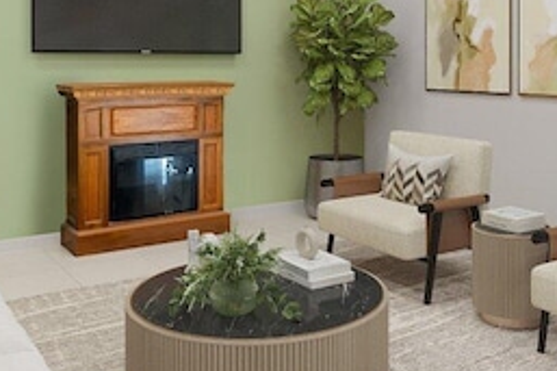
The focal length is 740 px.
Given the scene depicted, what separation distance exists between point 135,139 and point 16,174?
0.86 metres

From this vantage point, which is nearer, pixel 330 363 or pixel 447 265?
pixel 330 363

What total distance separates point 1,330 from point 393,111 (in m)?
4.53

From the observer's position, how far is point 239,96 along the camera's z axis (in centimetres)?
629

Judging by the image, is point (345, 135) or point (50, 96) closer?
point (50, 96)

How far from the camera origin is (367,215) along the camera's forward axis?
4.47 metres

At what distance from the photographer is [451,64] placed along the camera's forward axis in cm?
591

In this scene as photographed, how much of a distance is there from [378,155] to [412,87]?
790mm

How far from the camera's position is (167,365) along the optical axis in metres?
2.83

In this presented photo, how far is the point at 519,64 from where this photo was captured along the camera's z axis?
5318mm

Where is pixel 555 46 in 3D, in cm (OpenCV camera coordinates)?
(194, -97, 500)

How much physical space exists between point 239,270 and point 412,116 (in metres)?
3.84

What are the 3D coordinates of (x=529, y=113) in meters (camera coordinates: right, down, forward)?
(1.83, -0.52, 5.29)

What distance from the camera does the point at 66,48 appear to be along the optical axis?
17.8ft

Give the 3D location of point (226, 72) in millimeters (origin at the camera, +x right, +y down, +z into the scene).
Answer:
(-430, -952, 6184)

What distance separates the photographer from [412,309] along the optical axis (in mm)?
4120

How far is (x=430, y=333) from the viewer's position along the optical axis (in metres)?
3.78

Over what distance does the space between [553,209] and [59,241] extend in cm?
356

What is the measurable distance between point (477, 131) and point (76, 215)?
10.0ft

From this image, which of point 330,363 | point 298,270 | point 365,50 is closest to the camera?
point 330,363

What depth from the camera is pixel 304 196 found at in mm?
6723

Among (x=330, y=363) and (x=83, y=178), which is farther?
(x=83, y=178)

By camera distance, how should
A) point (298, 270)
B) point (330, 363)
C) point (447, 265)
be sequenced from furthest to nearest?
point (447, 265), point (298, 270), point (330, 363)
